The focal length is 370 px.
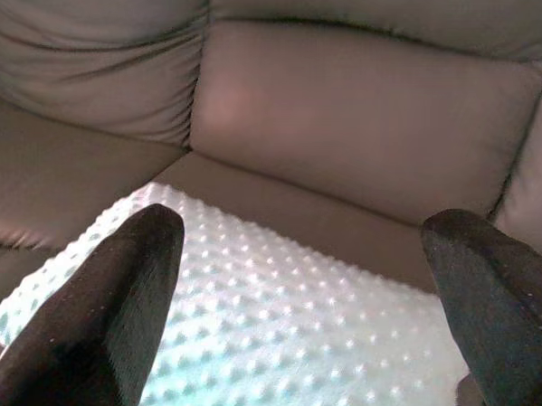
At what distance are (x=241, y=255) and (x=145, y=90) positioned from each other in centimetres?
46.0

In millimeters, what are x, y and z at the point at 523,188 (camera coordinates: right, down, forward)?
(347, -20, 499)

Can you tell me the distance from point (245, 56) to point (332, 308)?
45.2cm

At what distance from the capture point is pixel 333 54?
1.782ft

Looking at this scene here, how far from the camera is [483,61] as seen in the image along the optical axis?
0.488 metres

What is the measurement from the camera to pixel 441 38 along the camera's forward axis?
48.9 cm

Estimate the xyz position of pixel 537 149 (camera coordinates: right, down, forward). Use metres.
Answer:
(0.357, -0.071, 0.485)

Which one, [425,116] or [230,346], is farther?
[425,116]

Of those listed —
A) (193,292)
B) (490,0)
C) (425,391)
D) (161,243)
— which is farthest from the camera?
(490,0)

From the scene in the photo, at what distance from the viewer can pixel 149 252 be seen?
73 mm

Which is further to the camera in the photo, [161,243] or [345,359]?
[345,359]

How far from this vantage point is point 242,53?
0.602 meters

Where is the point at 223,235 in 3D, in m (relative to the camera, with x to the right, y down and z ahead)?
(-0.048, 0.033, 0.376)

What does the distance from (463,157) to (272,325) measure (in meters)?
0.385

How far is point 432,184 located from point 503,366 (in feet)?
1.658

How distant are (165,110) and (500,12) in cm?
54.0

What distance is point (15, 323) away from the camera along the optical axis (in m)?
0.348

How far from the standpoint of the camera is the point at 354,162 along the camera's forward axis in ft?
1.813

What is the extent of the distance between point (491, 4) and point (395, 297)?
0.378 metres

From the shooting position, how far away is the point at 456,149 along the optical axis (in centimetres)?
51.2

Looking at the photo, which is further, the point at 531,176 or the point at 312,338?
the point at 531,176

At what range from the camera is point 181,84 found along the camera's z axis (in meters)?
0.672

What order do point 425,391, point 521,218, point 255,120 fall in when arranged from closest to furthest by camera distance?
point 425,391 < point 521,218 < point 255,120
